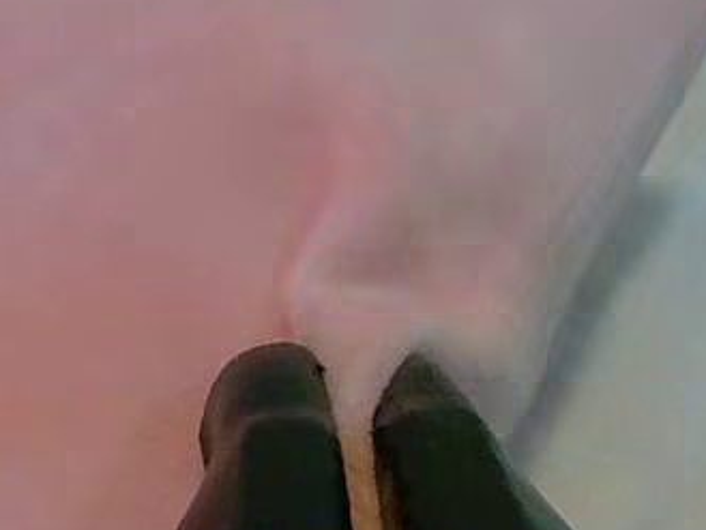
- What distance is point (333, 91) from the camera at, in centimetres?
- 14.4 cm
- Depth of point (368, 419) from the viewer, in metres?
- 0.081 m
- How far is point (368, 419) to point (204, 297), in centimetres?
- 4.3 cm
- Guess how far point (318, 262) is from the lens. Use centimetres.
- 11.3 cm
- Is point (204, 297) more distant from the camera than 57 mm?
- yes
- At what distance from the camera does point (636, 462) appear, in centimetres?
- 25.5 cm
